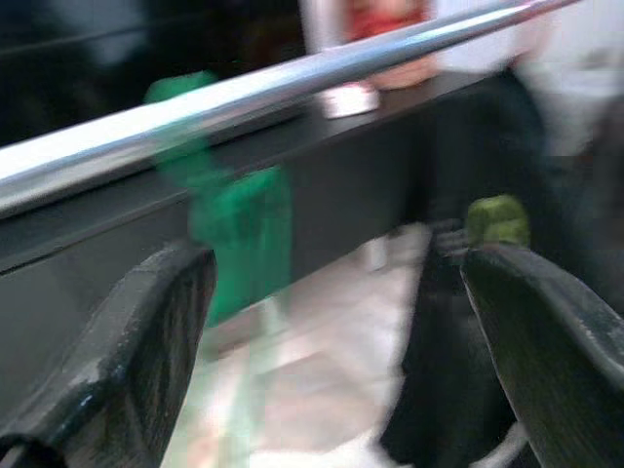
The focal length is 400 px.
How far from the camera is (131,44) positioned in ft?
2.754

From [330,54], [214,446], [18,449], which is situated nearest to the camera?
[18,449]

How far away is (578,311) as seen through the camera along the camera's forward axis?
0.065 m

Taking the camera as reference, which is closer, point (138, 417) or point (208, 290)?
point (138, 417)

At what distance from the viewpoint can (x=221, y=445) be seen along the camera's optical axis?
874 millimetres

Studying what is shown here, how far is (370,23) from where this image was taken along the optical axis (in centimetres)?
100.3

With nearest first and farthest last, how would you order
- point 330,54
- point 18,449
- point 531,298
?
point 18,449 → point 531,298 → point 330,54

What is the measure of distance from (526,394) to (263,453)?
0.909 metres

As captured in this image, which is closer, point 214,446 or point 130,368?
point 130,368

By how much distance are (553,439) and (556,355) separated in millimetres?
15

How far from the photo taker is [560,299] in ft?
0.223

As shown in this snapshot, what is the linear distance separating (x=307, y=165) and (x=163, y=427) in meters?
0.783

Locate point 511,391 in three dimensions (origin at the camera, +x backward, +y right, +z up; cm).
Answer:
(-8.0, 4.0, -3.2)

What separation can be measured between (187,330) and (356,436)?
0.895m

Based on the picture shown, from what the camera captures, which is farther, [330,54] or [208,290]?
[330,54]

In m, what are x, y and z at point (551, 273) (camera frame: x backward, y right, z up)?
(-0.074, 0.044, -0.008)

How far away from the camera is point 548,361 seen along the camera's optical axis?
0.069 m

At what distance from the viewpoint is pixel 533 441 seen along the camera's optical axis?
7.2 centimetres

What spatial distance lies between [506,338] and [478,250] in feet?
0.077

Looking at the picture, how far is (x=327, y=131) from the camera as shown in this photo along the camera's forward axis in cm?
84.0

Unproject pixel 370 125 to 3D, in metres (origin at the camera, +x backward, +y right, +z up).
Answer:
(-0.880, 0.124, 0.237)

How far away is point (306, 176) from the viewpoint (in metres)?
0.841
